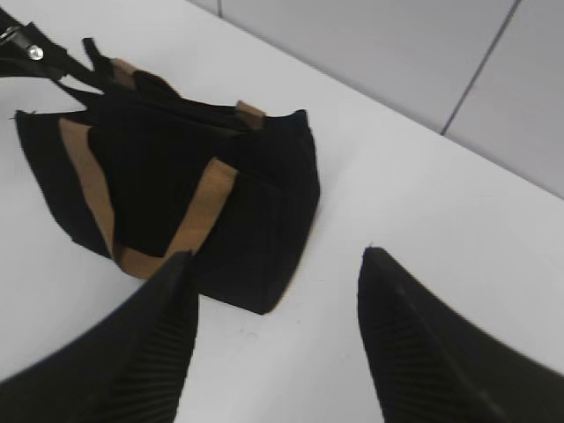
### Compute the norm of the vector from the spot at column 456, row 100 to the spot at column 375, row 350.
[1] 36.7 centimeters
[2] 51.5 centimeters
2

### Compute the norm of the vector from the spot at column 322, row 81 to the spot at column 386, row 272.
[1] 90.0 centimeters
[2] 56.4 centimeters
2

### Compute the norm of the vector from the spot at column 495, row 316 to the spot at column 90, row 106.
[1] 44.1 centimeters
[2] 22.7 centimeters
1

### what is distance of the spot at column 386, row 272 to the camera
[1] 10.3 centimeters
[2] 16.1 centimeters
1

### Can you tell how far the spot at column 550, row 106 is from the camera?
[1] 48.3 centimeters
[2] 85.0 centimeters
1

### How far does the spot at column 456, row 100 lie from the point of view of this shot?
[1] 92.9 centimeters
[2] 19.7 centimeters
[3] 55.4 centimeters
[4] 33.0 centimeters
3

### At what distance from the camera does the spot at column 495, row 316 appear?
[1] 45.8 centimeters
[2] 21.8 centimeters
1

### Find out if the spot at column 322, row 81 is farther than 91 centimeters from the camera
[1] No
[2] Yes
1

